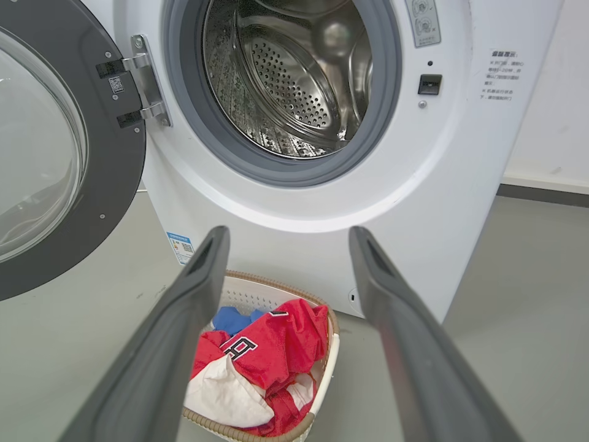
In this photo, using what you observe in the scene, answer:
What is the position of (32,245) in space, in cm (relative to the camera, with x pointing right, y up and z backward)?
(-38.5, -3.6, -42.1)

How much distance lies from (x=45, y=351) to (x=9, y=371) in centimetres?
7.6

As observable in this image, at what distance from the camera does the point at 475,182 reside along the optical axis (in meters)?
0.37

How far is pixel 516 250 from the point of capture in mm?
785

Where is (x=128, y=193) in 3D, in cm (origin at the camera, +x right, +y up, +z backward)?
(-28.0, 4.7, -49.7)

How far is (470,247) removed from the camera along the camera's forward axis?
1.407 ft

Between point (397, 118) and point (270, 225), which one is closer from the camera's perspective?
point (397, 118)

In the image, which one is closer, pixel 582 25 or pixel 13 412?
pixel 13 412

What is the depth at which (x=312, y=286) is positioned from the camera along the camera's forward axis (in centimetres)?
61.4

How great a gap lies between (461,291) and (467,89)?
0.52m

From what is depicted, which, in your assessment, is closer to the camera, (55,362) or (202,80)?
(202,80)

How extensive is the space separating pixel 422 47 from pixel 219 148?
333mm

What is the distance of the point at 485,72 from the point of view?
0.985 feet

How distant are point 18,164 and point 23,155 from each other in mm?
14

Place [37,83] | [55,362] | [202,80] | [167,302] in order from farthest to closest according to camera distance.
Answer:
[55,362]
[202,80]
[37,83]
[167,302]

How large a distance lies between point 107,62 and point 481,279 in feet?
2.79

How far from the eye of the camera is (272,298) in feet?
1.87

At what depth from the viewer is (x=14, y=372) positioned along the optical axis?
1.974 ft

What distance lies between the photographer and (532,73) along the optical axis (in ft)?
0.94

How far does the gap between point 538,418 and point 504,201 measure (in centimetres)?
64.0

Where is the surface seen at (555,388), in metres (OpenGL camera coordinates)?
(0.456, -0.293, -0.527)

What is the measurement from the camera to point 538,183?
0.90 meters

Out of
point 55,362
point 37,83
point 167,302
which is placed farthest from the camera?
point 55,362
